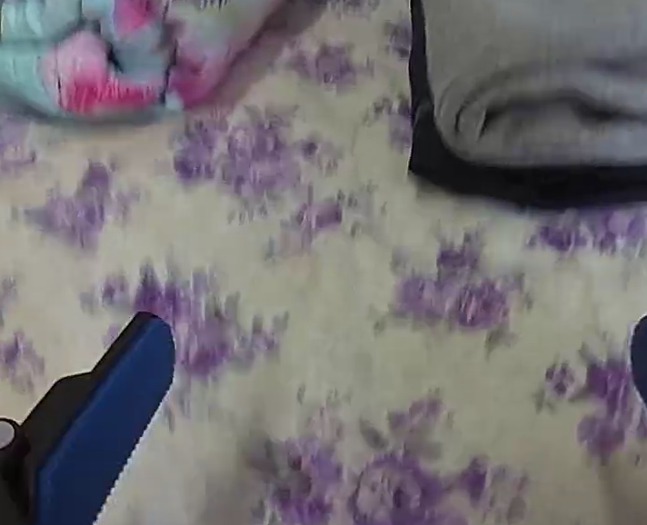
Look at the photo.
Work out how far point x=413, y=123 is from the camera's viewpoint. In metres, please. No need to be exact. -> 0.25
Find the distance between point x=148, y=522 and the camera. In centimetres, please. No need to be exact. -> 15
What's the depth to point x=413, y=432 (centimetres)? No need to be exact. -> 17
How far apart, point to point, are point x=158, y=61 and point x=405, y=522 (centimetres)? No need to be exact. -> 23
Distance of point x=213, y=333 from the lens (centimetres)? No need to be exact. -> 19
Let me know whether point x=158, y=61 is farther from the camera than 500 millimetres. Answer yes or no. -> no
